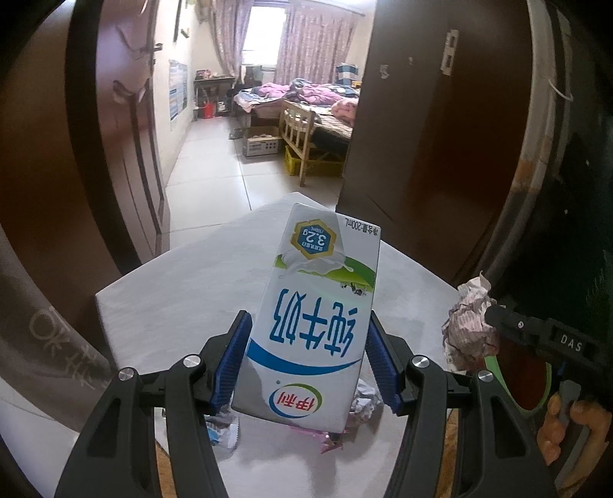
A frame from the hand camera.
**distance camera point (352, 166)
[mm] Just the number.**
1073

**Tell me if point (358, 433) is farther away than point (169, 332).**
No

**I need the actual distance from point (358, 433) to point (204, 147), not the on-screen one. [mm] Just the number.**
2555

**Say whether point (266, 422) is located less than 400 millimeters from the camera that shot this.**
Yes

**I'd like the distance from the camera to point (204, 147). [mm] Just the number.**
2068

